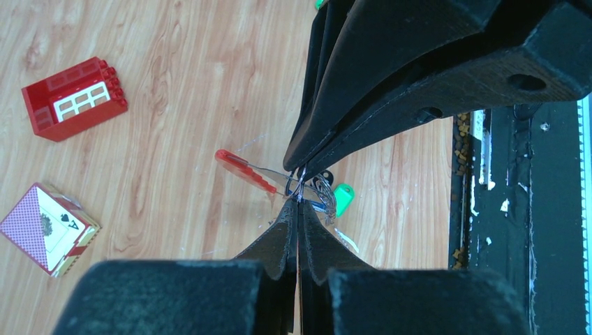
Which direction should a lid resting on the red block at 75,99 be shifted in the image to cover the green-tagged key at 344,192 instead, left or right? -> right
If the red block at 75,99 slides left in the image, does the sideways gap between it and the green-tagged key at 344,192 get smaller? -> no
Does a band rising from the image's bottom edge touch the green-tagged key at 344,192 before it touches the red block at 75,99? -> yes
